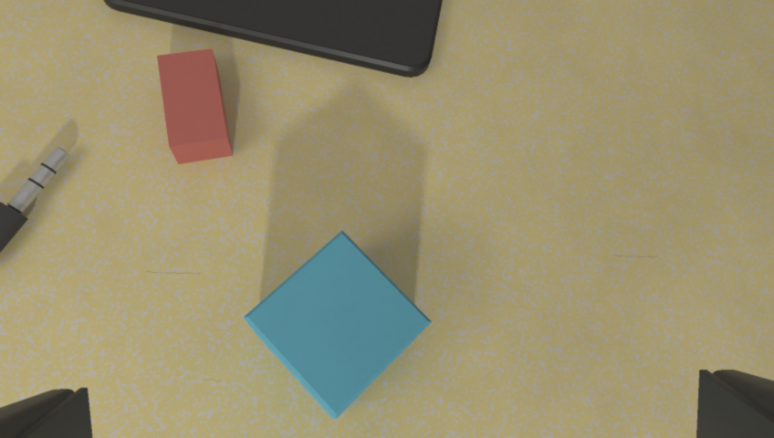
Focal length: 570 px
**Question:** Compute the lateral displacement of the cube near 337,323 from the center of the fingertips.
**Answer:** 0.7 in to the left.

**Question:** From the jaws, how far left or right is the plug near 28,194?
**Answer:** 5.6 in to the left.

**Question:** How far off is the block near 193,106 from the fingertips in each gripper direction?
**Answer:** 3.2 in to the left; 2.5 in up; 5.7 in forward.

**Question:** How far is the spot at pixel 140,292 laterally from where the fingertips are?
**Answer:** 3.9 in to the left.

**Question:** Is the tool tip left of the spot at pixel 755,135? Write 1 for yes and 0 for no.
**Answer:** 1

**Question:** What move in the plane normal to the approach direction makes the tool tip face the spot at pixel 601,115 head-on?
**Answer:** 4.1 in to the right; 2.4 in up.

